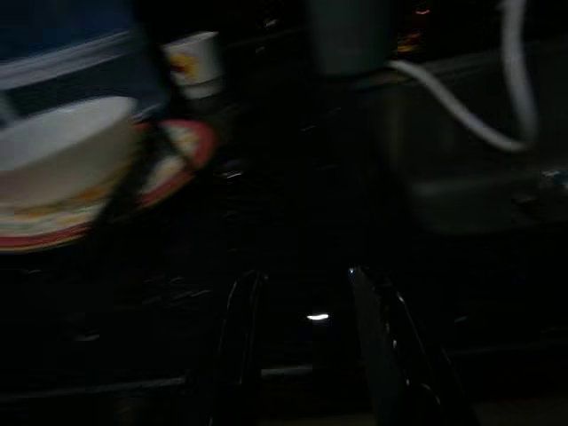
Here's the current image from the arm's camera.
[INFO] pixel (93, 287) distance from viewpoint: 22 cm
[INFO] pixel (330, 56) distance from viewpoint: 50 cm
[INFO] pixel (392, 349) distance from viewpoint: 8 cm
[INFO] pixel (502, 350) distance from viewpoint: 14 cm
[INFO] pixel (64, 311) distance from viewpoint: 21 cm
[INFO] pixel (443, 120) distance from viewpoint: 54 cm
